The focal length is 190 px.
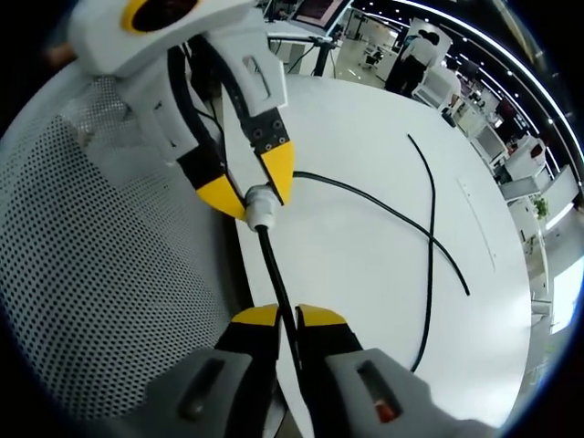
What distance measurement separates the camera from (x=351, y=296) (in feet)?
0.686

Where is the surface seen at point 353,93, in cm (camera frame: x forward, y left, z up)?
(47.3, -18.7, 39.2)

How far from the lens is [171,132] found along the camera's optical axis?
7.9cm

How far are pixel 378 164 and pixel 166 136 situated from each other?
1.121 ft

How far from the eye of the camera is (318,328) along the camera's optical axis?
3.08 inches

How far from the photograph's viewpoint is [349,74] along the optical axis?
2.709 meters

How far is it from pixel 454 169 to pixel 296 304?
23.58 inches

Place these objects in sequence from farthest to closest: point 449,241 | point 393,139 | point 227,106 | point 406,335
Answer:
point 393,139
point 227,106
point 449,241
point 406,335

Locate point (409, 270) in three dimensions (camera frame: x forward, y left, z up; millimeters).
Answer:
(237, -170, -71)

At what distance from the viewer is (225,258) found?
8.37 inches

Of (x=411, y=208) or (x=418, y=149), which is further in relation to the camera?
(x=418, y=149)

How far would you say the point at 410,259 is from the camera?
0.807 ft

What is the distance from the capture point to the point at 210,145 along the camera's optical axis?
95 mm

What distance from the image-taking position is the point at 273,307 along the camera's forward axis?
104 millimetres

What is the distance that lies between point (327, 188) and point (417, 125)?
0.500 metres

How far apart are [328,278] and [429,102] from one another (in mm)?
3109

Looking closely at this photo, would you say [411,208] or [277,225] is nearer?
[277,225]

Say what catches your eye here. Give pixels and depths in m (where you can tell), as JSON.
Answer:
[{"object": "gland", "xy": [257, 206], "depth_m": 0.122}, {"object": "black cable", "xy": [275, 264]}]
